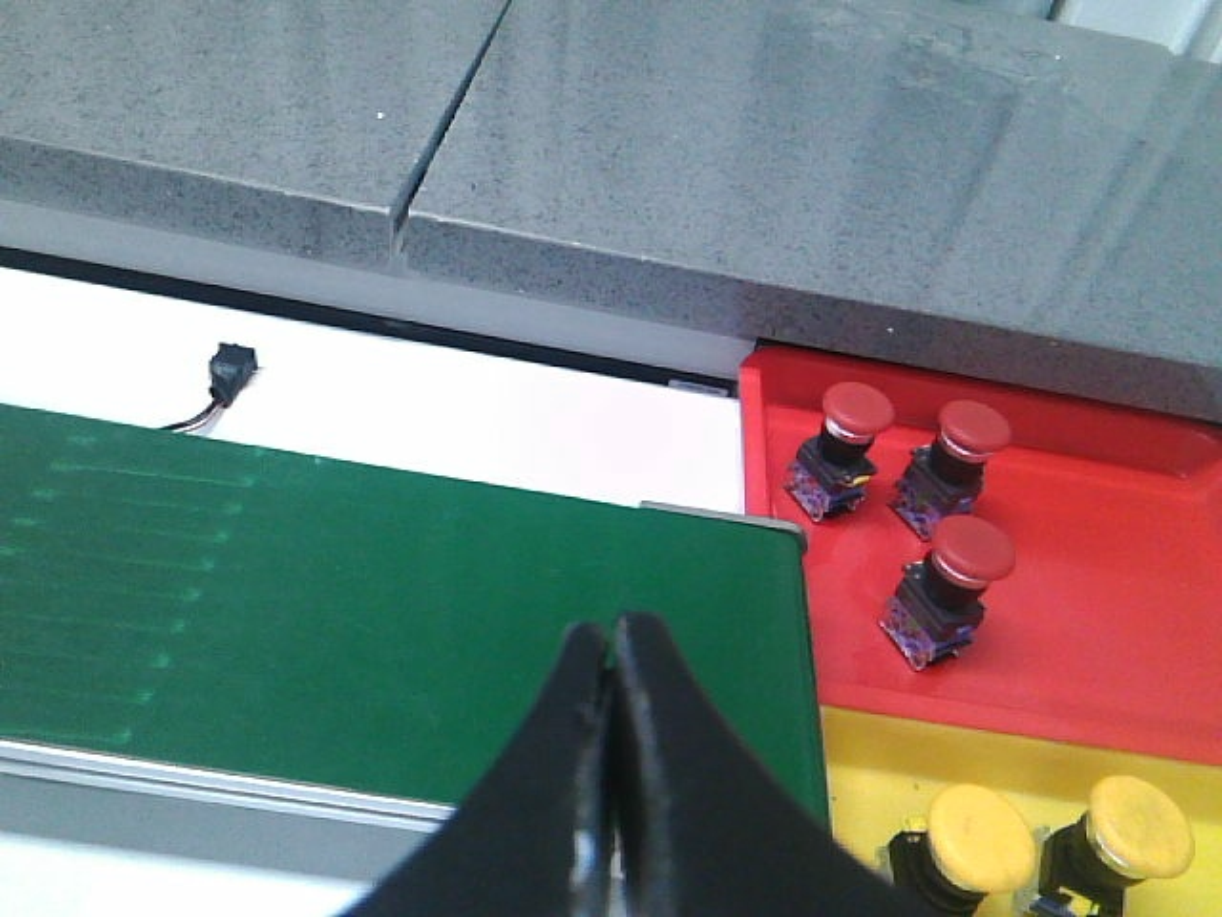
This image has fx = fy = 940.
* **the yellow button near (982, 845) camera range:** 32.8cm
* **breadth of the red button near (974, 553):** 3.7cm
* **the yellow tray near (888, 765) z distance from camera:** 42.4cm
